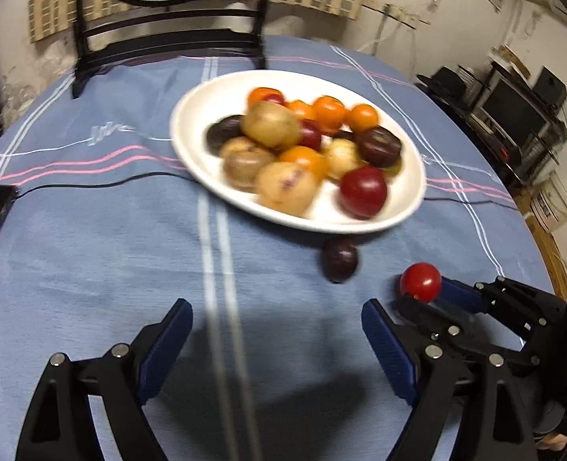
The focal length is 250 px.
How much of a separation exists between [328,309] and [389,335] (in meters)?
0.075

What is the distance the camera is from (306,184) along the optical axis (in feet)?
0.490

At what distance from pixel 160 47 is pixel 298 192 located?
417 mm

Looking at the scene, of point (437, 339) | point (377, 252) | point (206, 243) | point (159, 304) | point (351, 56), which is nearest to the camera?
point (437, 339)

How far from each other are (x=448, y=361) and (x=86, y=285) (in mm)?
203

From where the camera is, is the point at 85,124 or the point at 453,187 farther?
the point at 453,187

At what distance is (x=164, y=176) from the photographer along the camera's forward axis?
0.173 metres

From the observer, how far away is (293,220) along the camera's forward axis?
0.149 metres

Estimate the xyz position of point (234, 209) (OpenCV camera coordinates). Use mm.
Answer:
(-35, -15, 173)

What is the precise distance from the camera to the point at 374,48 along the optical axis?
89.0cm

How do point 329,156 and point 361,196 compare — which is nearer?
point 361,196

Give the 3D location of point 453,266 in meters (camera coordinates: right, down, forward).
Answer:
(0.168, 0.034, 0.198)

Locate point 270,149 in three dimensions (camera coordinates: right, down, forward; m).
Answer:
(-0.010, -0.061, 0.177)

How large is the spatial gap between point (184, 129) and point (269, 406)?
218 millimetres

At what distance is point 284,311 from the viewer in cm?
14.9

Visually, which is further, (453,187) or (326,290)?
(453,187)

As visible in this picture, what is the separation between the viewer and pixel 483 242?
22.8 cm

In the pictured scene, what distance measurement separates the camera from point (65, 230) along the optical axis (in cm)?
14.0

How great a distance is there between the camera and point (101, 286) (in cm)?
12.9

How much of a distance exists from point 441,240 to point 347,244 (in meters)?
0.128

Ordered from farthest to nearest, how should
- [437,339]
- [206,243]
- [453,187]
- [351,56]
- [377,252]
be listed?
[351,56]
[453,187]
[377,252]
[206,243]
[437,339]

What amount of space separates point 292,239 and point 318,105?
0.154 meters

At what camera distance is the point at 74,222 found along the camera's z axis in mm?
146
